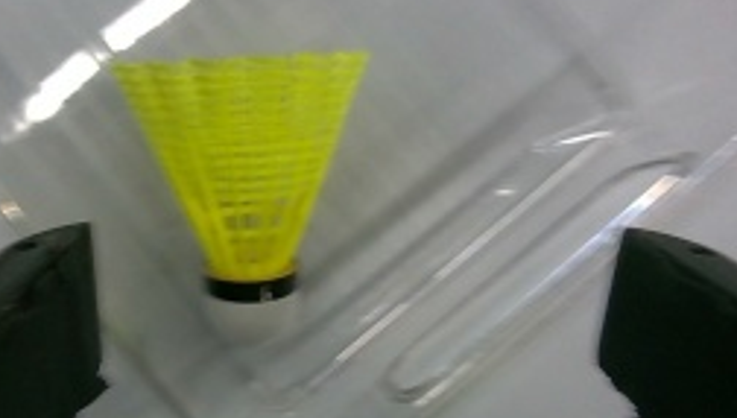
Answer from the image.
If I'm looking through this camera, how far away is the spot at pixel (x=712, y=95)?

22.3 cm

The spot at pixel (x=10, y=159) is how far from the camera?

18.4 cm

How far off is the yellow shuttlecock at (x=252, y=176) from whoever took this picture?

14.8 cm

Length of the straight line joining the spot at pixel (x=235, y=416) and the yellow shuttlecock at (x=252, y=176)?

8.7 cm

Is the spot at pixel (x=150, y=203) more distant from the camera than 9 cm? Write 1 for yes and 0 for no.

1

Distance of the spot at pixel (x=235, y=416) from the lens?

19.4 cm

